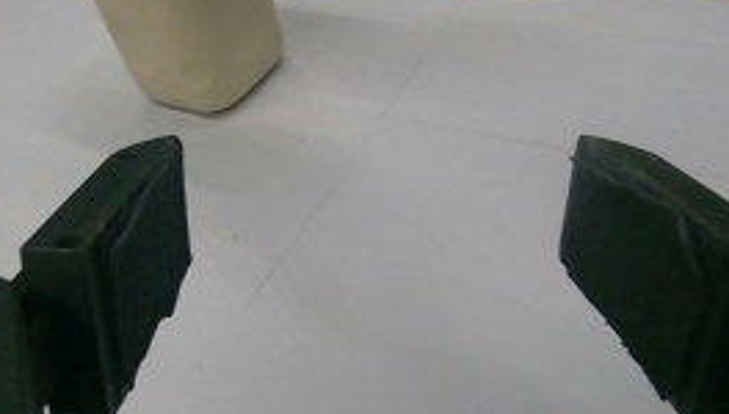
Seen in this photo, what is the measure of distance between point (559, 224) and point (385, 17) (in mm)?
208

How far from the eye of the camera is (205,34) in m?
0.314

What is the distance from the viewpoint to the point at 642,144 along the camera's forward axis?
0.286 meters

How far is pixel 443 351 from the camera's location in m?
0.232

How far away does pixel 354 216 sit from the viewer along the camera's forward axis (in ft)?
0.931

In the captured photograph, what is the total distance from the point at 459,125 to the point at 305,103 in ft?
0.308

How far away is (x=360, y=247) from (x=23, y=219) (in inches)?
7.66

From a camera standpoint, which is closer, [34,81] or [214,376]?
[214,376]

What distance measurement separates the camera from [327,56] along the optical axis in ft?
1.251

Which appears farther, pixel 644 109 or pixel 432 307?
pixel 644 109

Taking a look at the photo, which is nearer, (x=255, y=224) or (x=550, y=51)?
(x=255, y=224)

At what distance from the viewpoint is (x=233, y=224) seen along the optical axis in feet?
0.961

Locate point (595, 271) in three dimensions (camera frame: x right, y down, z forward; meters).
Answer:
(0.035, 0.010, 0.096)

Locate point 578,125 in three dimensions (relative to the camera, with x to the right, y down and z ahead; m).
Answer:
(0.105, -0.041, 0.301)

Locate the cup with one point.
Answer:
(186, 23)

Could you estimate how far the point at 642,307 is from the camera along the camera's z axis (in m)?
0.085

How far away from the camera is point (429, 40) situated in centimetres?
37.4

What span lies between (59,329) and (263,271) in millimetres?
202
